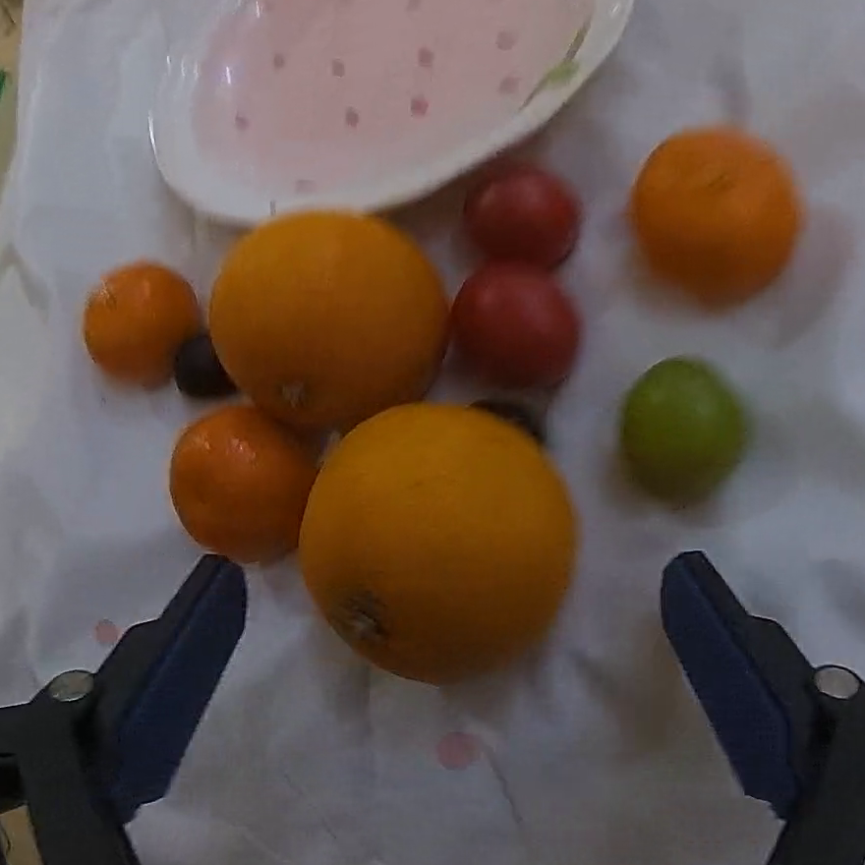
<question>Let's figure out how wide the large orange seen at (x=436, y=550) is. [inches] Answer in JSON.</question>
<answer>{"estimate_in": 2.0}</answer>
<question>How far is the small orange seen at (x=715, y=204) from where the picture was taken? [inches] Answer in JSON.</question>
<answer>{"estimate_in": 4.8}</answer>
